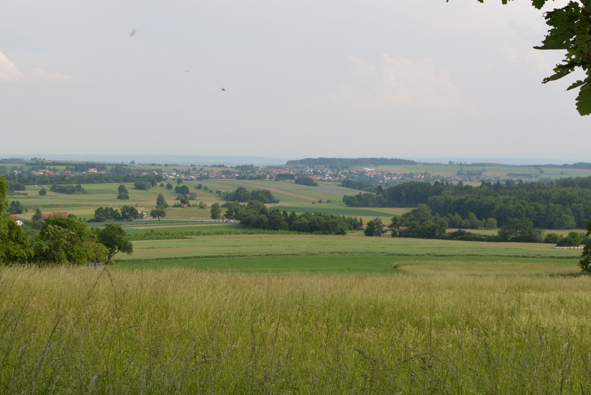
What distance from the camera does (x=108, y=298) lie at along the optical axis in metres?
6.85

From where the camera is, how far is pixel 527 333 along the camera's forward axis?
5.59 m

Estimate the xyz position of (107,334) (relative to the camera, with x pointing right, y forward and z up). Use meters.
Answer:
(-1.77, 4.64, -1.29)

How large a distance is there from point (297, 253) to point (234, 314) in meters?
63.2

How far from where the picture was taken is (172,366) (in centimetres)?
305

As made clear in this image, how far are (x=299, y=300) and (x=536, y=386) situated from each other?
543cm

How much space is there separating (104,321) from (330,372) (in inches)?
113

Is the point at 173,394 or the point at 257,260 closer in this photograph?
the point at 173,394

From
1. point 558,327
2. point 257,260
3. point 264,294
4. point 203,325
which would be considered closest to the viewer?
point 203,325

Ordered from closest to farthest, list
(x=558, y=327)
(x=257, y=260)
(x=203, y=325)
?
1. (x=203, y=325)
2. (x=558, y=327)
3. (x=257, y=260)

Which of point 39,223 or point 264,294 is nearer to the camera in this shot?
point 264,294

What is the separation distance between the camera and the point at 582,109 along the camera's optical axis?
2649mm

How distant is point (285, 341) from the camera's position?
5063mm

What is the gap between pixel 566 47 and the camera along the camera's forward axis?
266cm

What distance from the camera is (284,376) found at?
3326mm

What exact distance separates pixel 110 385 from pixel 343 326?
4008mm

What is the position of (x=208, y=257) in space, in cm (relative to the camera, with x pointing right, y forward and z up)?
(-1095, 6261, -758)

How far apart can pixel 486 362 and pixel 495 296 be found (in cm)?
670

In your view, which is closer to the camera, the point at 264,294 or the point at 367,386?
the point at 367,386

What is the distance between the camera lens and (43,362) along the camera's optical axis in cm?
292

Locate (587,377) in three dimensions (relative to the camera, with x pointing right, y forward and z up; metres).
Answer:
(1.79, 3.27, -1.12)

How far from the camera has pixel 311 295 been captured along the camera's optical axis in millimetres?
9068

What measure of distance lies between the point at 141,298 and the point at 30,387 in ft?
15.4
